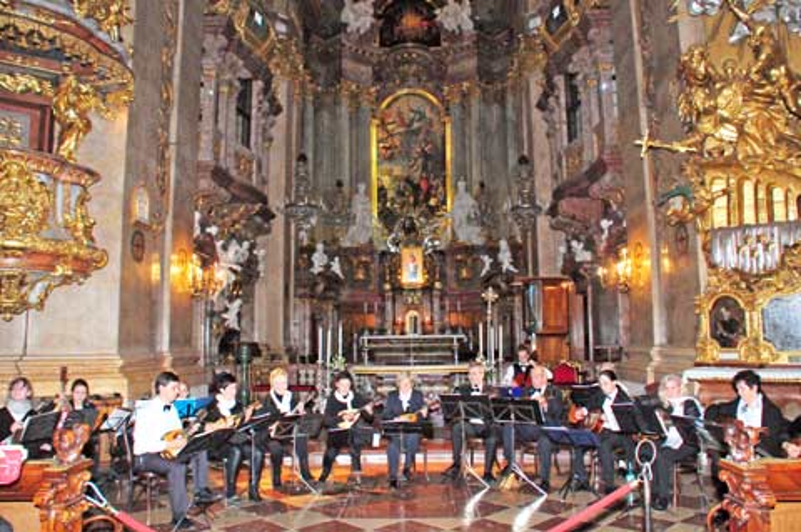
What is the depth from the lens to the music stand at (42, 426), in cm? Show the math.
Edges: (23, 445), (59, 412)
Physical size across the line of sight ≈ 41.6 cm
Size in pixels = √((59 - 23)² + (445 - 412)²) = 49 px
Focal length ≈ 630 px
Depth = focal length · physical size / size in pixels = 630 · 41.6 / 49 = 534.9 cm
